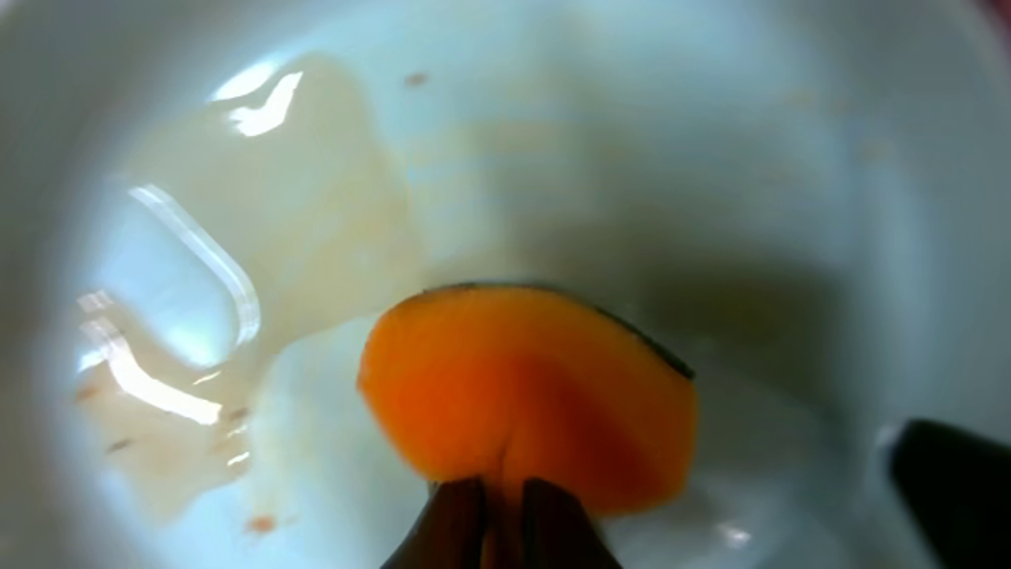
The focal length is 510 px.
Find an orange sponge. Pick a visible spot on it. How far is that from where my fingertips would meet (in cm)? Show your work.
Where the fingertips would meet: at (501, 468), depth ≈ 9.5 cm
Orange sponge: at (522, 389), depth ≈ 8.4 cm
Ahead = object depth - fingertip depth = 8.4 - 9.5 = -1.1 cm
Right of the fingertips ≈ 0.4 cm
Down from the fingertips ≈ -1.7 cm
Straight-line distance = sqrt(ahead^2 + right^2 + down^2) = sqrt((-1.1)^2 + 0.4^2 + (-1.7)^2) = 2.1 cm
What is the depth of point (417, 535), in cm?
6.2
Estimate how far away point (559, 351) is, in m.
0.087
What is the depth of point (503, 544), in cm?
8.0
